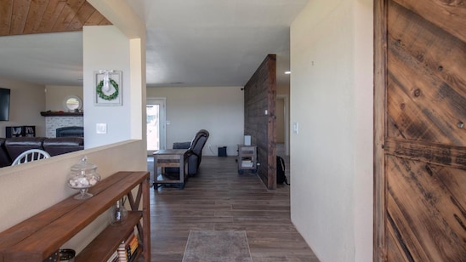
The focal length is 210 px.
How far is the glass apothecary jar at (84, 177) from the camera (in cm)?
125.0
